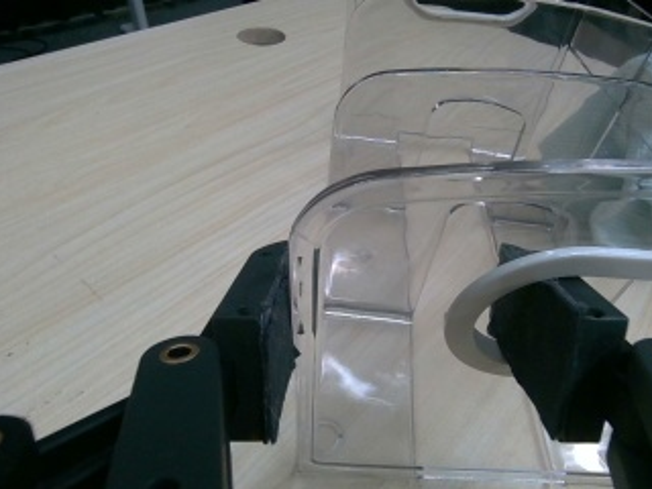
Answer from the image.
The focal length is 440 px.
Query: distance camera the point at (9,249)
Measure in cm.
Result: Approximately 24.8 cm
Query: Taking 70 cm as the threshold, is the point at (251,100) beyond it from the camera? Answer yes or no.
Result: No
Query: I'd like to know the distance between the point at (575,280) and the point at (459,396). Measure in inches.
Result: Approximately 5.0 in
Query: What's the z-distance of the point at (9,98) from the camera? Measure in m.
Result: Approximately 0.355 m
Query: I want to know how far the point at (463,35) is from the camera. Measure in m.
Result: Approximately 0.277 m
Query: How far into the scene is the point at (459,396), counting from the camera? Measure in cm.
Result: Approximately 18.5 cm
